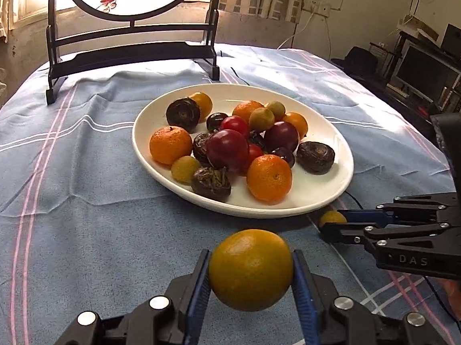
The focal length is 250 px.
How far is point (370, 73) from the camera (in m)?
1.168
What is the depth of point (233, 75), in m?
0.498
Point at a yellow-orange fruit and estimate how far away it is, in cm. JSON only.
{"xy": [251, 269], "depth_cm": 10.0}
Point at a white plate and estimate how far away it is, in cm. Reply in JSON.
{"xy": [338, 189], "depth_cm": 22.9}
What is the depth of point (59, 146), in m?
0.238
